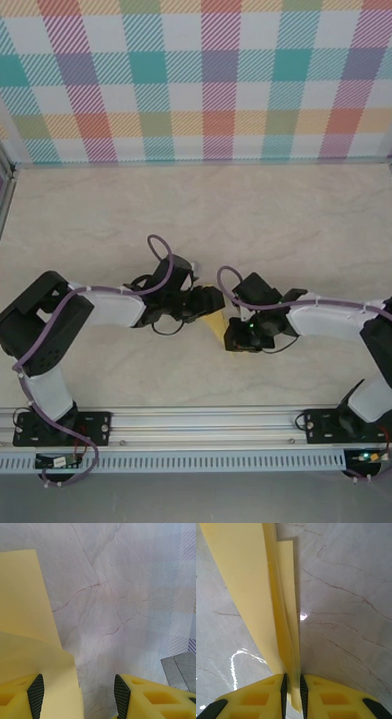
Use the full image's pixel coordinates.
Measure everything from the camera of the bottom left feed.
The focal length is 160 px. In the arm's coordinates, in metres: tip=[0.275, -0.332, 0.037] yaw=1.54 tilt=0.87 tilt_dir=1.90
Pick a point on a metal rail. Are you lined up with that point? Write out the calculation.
Metal rail: at (187, 670)
Spot straight below the gripper: (55, 671)
Gap right in the picture ~ 0.060 m
Gap up in the picture ~ -0.001 m
Picture right, in the arm's axes = (cos(yaw), sin(yaw)) = (cos(1.54), sin(1.54)) = (0.031, 1.000)
Picture up, in the arm's axes = (-sin(yaw), cos(yaw)) = (-1.000, 0.031)
Move = gap right * picture right + gap up * picture up = 0.060 * (0.031, 1.000) + (-0.001) * (-1.000, 0.031) = (0.003, 0.060) m
Goal = tip + move = (0.275, -0.332) + (0.003, 0.060) = (0.278, -0.272) m
Distance to move = sqrt(0.003**2 + 0.060**2) = 0.060 m
Lined up (within 0.02 m)? 0.060 >= 0.02, so no
